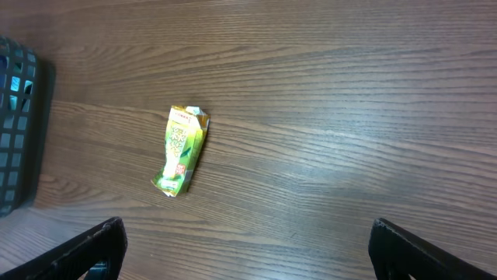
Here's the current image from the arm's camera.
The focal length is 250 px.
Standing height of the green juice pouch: 4.9 cm.
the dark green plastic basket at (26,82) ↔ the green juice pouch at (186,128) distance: 38.2 cm.
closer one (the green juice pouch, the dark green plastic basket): The green juice pouch.
